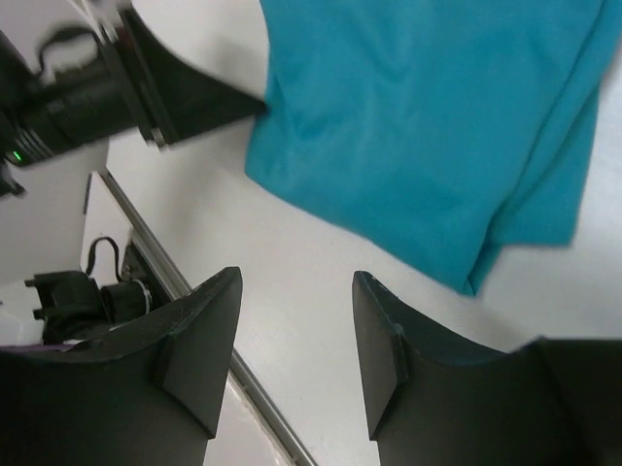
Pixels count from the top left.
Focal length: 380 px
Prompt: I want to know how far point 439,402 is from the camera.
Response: 6.0 centimetres

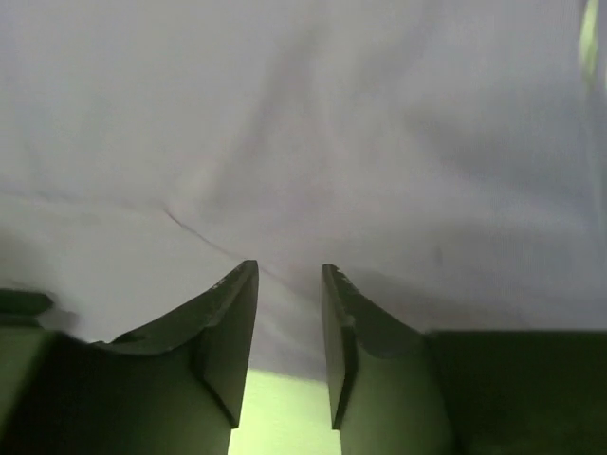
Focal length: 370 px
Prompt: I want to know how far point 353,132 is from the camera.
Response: 16.9 centimetres

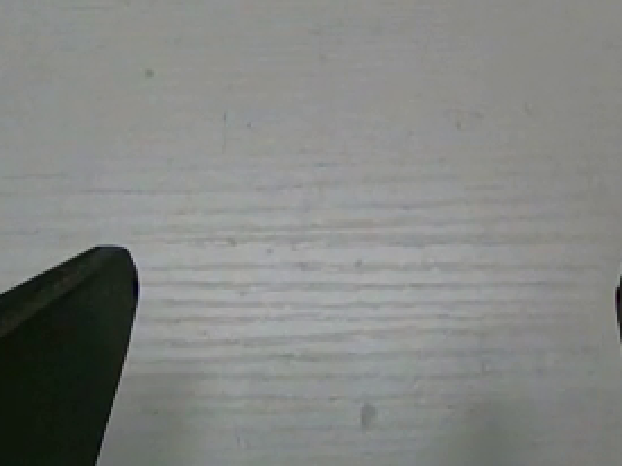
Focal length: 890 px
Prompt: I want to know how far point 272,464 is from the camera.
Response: 19.4 centimetres

